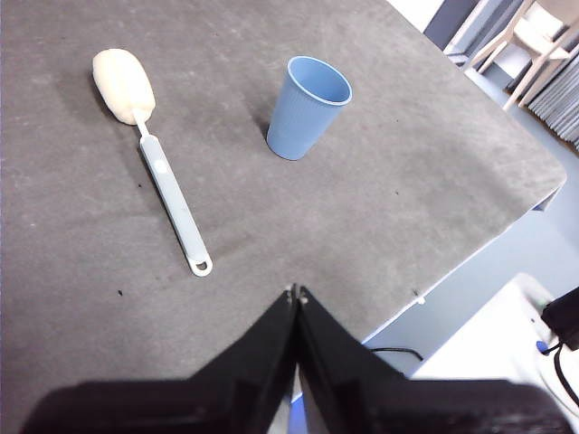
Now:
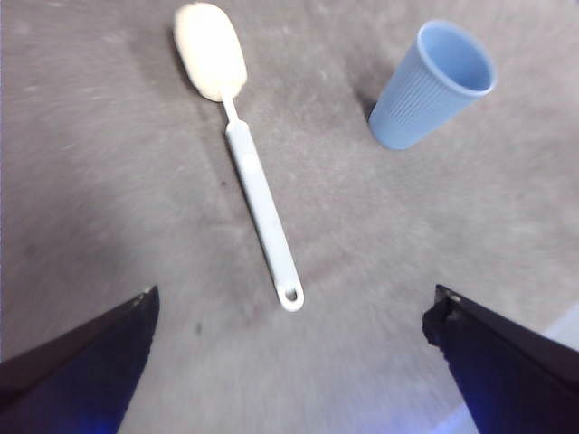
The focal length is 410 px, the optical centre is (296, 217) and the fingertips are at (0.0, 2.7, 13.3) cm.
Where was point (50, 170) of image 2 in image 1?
out of view
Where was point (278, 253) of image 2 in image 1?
[189, 235]
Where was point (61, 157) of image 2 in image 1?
out of view
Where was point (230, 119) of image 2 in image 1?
[142, 134]
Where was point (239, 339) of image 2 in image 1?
[156, 299]
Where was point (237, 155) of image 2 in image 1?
[149, 161]
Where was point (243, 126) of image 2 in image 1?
[153, 138]
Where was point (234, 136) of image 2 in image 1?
[146, 147]
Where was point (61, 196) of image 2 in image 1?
out of view
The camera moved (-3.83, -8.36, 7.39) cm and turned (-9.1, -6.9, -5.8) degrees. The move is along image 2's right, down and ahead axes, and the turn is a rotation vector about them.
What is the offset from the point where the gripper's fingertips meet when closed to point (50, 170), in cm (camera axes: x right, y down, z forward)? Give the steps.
In image 1: out of view, so can't triangulate
Estimated depth: about 30.1 cm
Right of the camera: about -17.9 cm
Down from the camera: about -3.4 cm
Offset = (right, down, depth) - fingertips = (-17.9, -3.4, 30.1) - (0.0, 2.7, 13.3) = (-17.9, -6.1, 16.8) cm
Between the fingers? no
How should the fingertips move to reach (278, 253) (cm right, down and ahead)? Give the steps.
In image 1: (189, 235)
Lens distortion: small
With the camera's turn undone = (189, 235) rotated by (9.1, 6.9, 5.8) degrees = (242, 162)
Disparity in y = 162 - 253 = -91 px
Pixels from centre = 162 - 217 = -55 px
Depth = (focal length * move down - pixels from centre * move ahead) / disparity = (410 * (-8.36) - (-55) * 7.39) / (-91) = (-3427.6 - (-406.45)) / (-91) = -3021.15 / (-91) = 33.2 cm
Right of the camera = (x - centre x) * depth / focal length = (278 - 296) * 33.2 / 410 = -1.5 cm
Down from the camera = (y - centre y) * depth / focal length = (253 - 217) * 33.2 / 410 = 2.9 cm
Offset = (right, down, depth) - fingertips = (-1.5, 2.9, 33.2) - (0.0, 2.7, 13.3) = (-1.5, 0.2, 19.9) cm
Between the fingers? no
